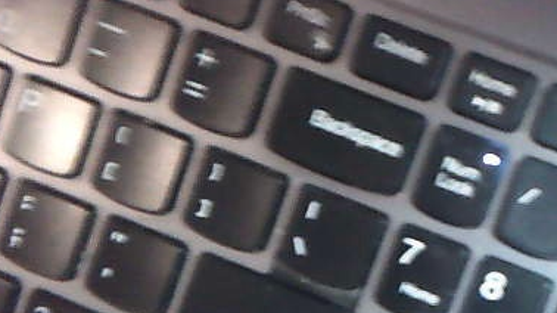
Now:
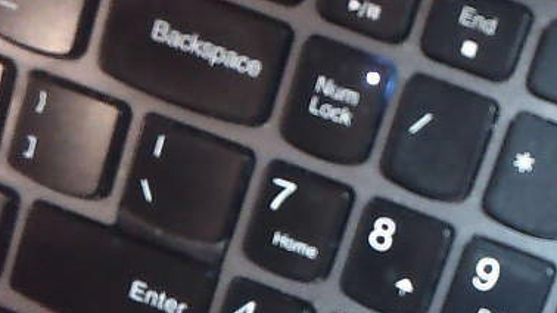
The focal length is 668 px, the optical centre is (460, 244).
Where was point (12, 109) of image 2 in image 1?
[188, 177]
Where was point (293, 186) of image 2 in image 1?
[422, 245]
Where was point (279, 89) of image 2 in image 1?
[412, 166]
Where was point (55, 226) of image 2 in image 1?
[218, 274]
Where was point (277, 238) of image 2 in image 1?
[403, 287]
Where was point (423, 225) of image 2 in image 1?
[527, 279]
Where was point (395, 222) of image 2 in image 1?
[504, 276]
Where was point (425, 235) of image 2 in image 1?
[528, 287]
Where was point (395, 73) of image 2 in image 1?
[509, 155]
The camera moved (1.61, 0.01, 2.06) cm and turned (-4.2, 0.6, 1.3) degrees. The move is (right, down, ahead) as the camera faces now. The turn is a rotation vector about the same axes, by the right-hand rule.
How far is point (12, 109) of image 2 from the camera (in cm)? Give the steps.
In image 1: (188, 177)
Lens distortion: small
Without the rotation = (188, 177) rotated by (4.2, -0.6, -1.3) degrees = (175, 133)
Disparity in x = 175 - 12 = 163 px
Pixels from centre = 175 - 460 = -285 px
Depth = (focal length * move right - pixels from centre * move ahead) / disparity = (668 * 1.61 - (-285) * 2.06) / 163 = (1075.48 - (-587.1)) / 163 = 1662.58 / 163 = 10.2 cm
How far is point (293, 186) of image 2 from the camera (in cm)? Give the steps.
In image 1: (422, 245)
Lens distortion: small
Without the rotation = (422, 245) rotated by (4.2, -0.6, -1.3) degrees = (414, 197)
Disparity in x = 414 - 293 = 121 px
Pixels from centre = 414 - 460 = -46 px
Depth = (focal length * move right - pixels from centre * move ahead) / disparity = (668 * 1.61 - (-46) * 2.06) / 121 = (1075.48 - (-94.76)) / 121 = 1170.24 / 121 = 9.7 cm
